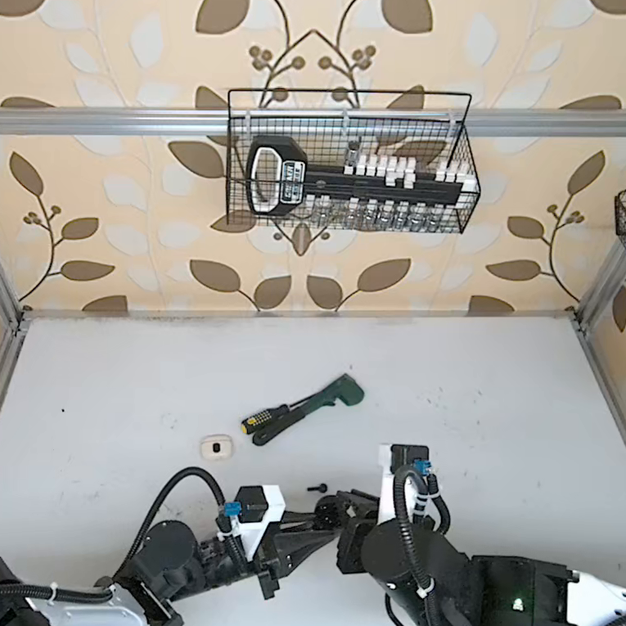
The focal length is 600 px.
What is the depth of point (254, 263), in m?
1.165
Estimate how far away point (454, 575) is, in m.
0.508
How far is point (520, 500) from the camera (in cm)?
97.0
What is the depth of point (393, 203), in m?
0.878
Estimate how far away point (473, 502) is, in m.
0.976
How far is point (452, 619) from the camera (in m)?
0.504
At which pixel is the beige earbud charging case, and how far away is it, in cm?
(212, 448), 100.3 cm
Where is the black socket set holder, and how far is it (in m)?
(281, 178), 0.849 m
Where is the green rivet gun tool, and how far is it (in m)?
(264, 425), 1.038 m
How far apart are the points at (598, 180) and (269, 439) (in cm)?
71.5
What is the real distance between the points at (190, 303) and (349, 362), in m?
0.354
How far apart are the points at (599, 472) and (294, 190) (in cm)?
67.7
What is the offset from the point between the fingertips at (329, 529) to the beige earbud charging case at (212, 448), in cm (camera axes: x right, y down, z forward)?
-16.4, -6.5, 27.6
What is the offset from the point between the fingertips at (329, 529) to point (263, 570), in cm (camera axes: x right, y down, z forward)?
-8.0, 3.3, -5.4
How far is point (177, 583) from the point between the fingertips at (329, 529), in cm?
19.2
